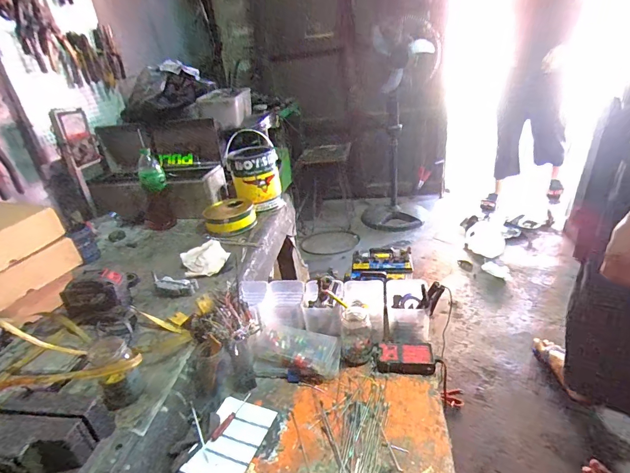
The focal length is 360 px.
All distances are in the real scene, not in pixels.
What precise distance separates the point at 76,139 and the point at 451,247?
1769mm

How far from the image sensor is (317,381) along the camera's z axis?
2.307 feet

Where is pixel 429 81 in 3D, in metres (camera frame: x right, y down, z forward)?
(0.654, -0.885, 2.065)

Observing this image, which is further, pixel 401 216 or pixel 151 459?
pixel 401 216

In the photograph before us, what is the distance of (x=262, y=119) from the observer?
4.759 ft

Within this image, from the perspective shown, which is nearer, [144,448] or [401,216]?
[144,448]

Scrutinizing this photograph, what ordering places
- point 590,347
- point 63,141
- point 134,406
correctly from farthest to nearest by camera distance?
point 63,141
point 590,347
point 134,406

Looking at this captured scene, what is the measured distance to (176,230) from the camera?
4.008 feet

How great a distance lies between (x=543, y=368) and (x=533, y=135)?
155.1cm

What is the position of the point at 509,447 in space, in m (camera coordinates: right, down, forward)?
(0.537, 0.583, 1.001)

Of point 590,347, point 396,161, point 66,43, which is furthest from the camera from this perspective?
point 396,161

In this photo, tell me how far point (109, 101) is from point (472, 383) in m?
1.699

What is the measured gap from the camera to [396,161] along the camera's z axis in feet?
7.477

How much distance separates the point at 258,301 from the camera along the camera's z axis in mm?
838

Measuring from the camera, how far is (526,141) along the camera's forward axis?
2255 mm

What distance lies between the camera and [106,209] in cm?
129.7

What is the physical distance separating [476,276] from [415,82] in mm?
1096

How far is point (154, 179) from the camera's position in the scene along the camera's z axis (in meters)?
1.130

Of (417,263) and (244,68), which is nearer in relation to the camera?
(417,263)

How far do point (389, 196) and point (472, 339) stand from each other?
119.8 cm

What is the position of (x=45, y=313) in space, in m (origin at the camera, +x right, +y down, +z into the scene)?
(-0.626, 0.180, 0.842)

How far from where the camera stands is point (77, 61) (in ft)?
4.135

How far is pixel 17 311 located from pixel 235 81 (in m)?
1.894
